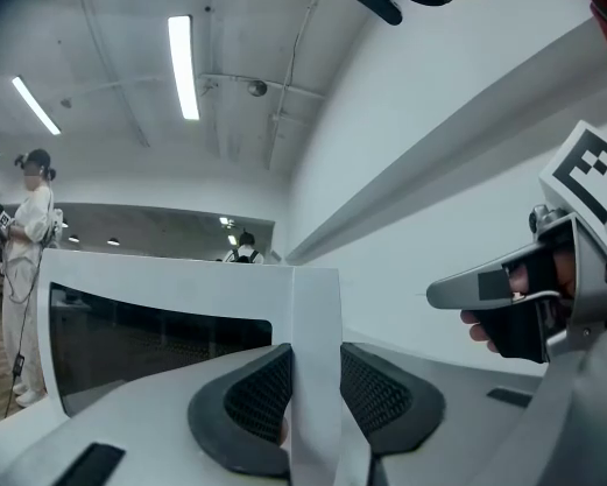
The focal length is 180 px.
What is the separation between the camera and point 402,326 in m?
0.647

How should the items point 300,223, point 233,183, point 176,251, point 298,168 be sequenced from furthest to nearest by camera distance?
point 176,251, point 233,183, point 298,168, point 300,223

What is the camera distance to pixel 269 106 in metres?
2.010

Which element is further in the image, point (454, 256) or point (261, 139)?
point (261, 139)

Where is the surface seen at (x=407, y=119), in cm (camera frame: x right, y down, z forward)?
(39.4, -49.4, 55.5)

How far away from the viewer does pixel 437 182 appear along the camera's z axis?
0.577 meters

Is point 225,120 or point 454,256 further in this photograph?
point 225,120

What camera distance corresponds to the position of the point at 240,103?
1949 millimetres

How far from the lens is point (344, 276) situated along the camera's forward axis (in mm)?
1219

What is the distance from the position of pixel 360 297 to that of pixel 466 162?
0.855 metres

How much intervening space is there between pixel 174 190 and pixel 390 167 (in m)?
3.223

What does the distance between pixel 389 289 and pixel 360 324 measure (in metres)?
0.323

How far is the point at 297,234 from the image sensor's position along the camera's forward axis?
205.1 cm

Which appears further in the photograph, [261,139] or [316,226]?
[261,139]

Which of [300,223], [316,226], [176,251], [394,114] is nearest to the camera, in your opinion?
[394,114]

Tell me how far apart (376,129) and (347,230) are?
684 millimetres

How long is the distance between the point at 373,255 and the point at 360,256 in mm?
126

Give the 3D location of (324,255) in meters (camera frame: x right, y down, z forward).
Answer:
(0.194, 0.118, 1.622)

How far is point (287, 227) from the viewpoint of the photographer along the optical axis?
9.221ft

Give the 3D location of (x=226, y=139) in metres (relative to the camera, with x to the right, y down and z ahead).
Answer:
(-1.192, -1.613, 2.454)

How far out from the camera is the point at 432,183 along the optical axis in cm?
59.8

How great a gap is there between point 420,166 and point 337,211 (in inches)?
22.19

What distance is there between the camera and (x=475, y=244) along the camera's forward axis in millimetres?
412
